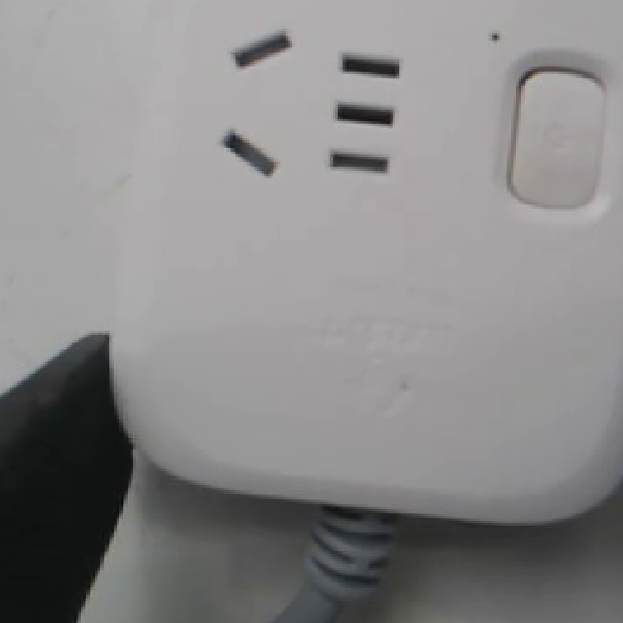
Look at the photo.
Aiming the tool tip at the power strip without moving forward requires 0 cm right and 3 cm up.
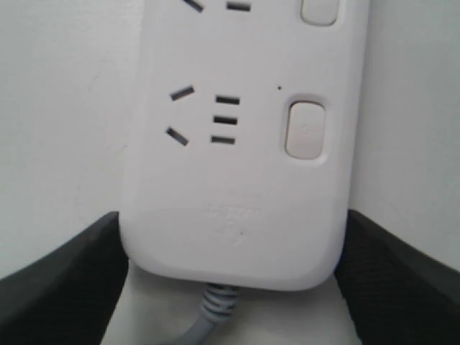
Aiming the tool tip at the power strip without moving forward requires 0 cm right and 4 cm up.
